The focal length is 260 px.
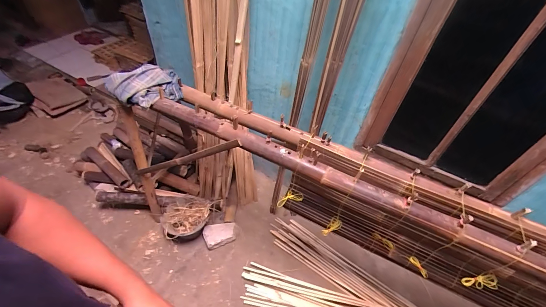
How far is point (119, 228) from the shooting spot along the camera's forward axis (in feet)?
5.141

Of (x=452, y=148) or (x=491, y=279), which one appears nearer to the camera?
(x=491, y=279)

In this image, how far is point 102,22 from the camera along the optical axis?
224.1cm

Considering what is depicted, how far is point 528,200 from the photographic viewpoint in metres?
1.037

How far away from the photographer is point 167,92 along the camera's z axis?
1.059 meters

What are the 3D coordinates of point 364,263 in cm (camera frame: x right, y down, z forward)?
(55.4, 66.3, 155.3)

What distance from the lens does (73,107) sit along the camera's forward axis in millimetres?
2041

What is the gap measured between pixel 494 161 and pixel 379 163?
103.4cm

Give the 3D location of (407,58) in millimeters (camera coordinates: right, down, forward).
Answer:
(506, -361, 974)

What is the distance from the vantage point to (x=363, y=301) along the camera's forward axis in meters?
1.362

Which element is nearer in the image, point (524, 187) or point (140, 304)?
point (140, 304)

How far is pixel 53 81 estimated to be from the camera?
2009mm

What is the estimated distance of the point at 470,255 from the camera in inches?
35.47

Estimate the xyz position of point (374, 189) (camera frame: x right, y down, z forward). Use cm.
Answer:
(32.1, 11.6, 82.0)

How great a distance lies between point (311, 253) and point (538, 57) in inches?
57.03

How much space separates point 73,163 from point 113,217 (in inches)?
19.93

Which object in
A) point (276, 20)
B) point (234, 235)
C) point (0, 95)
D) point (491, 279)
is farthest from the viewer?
point (0, 95)

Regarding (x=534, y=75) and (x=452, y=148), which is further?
(x=452, y=148)

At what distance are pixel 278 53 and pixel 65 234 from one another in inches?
44.27

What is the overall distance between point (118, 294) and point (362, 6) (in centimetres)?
107.7

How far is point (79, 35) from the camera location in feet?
7.319

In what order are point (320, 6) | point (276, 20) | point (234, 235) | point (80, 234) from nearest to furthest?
1. point (80, 234)
2. point (320, 6)
3. point (276, 20)
4. point (234, 235)

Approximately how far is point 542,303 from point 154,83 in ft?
5.016
